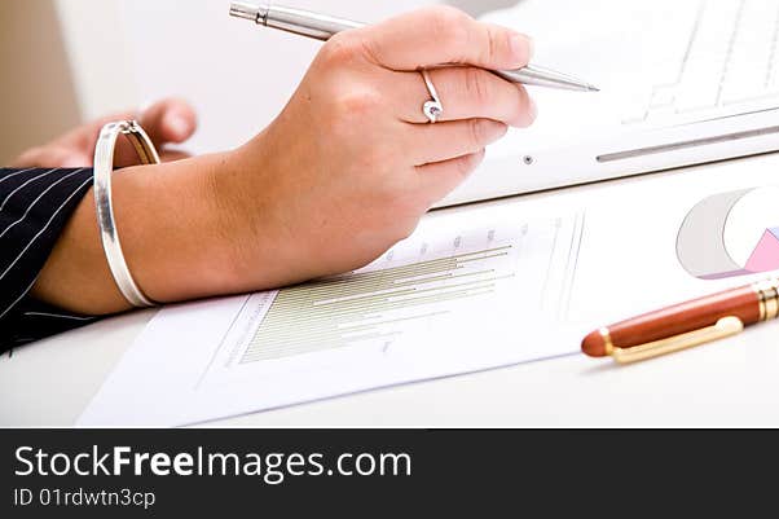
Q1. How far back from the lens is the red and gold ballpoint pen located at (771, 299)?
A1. 51.3 cm.

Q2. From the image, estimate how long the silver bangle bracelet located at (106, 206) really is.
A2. 6.1 cm.

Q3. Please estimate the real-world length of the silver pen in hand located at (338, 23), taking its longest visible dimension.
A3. 12.6 cm.

